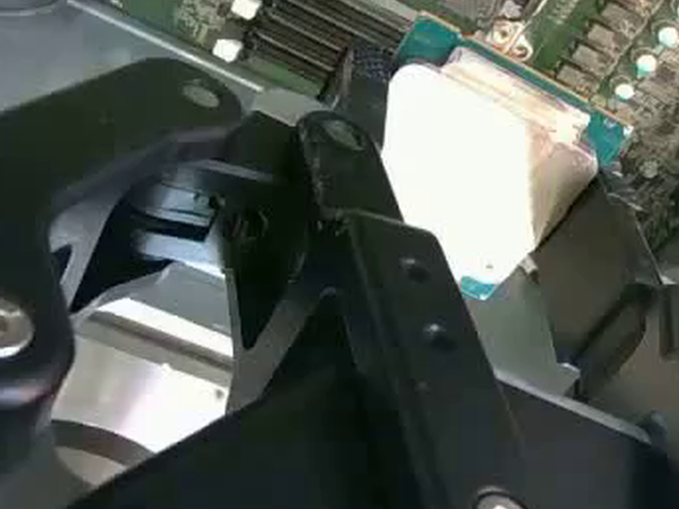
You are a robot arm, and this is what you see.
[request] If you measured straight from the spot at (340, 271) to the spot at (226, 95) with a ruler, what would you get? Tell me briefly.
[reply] Looks like 1.3in.
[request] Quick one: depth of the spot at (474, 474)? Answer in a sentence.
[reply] The camera is 2.5in from the spot at (474, 474).
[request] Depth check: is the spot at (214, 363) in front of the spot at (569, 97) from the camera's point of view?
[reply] No
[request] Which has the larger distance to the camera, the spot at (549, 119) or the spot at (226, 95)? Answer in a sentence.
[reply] The spot at (549, 119) is further away.
